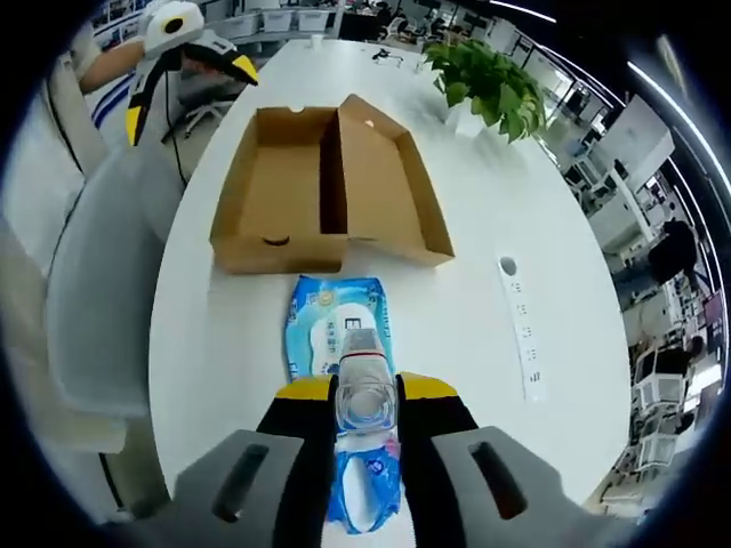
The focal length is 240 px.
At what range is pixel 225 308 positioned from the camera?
0.893 feet

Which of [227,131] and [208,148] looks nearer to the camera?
[208,148]

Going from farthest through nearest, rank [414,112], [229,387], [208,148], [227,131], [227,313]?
[414,112]
[227,131]
[208,148]
[227,313]
[229,387]

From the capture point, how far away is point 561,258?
0.449 meters

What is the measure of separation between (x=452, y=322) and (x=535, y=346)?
0.602 feet

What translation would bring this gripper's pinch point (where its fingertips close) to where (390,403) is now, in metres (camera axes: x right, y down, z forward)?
(-0.001, 0.004, -0.033)

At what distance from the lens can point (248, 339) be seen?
0.862 ft

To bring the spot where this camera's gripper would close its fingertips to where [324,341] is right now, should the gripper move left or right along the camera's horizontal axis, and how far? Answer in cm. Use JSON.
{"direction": "left", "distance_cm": 5.6}

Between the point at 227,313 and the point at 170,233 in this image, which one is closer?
the point at 227,313

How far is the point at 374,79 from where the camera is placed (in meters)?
0.674

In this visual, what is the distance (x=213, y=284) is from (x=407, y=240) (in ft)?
0.918

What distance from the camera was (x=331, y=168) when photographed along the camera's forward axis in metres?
0.359

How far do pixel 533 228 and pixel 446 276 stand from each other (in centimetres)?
31.6

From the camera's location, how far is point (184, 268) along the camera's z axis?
0.279 meters

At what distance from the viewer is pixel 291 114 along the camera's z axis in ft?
1.168

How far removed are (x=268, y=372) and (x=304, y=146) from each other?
0.408 metres

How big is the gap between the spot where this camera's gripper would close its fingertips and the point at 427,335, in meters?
0.199

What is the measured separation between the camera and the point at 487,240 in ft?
1.342

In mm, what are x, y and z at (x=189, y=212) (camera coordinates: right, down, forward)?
(-300, -96, 317)

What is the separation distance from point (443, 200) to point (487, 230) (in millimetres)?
103

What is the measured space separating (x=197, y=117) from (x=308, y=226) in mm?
2190

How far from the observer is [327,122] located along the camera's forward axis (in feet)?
1.264

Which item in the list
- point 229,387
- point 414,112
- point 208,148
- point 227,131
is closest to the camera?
point 229,387

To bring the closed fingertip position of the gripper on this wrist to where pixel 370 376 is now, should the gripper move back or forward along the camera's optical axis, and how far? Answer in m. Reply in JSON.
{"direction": "back", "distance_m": 0.020}

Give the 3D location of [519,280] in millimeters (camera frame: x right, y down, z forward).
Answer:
(286, 20, 386)

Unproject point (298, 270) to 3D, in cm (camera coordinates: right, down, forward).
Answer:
(-8.7, 0.0, 30.1)

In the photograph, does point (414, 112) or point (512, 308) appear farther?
point (414, 112)
